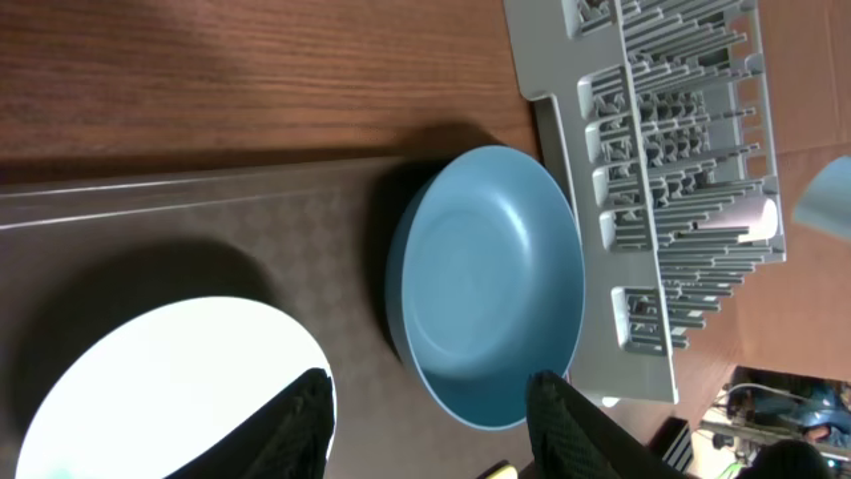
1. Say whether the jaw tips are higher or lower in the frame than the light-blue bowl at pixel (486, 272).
lower
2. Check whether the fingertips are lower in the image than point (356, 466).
no
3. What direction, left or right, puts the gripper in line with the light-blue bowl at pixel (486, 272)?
right
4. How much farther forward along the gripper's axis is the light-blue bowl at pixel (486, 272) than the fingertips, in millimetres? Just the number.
248
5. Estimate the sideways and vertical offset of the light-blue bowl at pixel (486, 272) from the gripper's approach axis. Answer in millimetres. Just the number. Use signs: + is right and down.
49, 114
